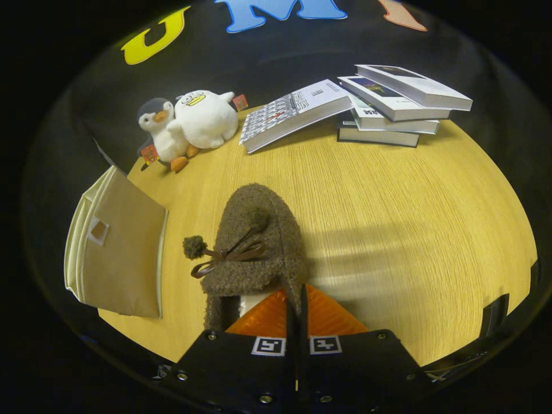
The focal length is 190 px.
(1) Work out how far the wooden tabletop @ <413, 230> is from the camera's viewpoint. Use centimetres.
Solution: 20 cm
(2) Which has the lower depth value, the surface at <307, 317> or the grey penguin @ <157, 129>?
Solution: the surface at <307, 317>
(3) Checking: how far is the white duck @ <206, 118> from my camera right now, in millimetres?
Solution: 388 mm
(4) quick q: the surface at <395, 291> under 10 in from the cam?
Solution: yes
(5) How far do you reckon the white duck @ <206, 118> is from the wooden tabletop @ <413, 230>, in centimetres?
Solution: 49 cm
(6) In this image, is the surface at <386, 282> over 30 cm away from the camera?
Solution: no
